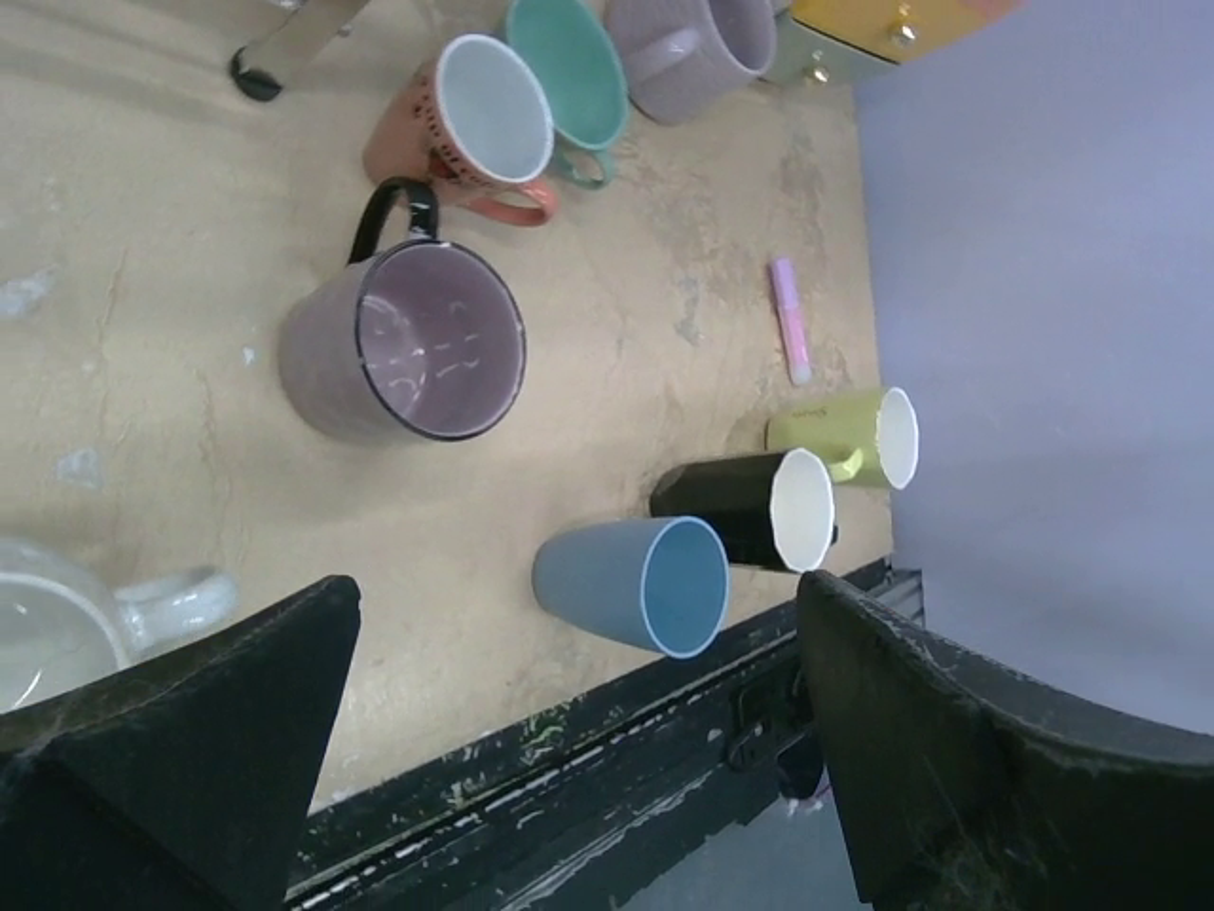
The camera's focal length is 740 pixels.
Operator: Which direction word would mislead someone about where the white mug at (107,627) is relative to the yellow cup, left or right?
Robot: Right.
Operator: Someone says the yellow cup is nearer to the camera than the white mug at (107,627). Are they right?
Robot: No.
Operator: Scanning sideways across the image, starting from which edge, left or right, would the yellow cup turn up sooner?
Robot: Right.
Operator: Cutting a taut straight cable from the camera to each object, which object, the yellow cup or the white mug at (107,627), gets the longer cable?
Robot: The yellow cup.
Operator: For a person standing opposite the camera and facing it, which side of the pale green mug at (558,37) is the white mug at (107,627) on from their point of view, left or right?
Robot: Right.
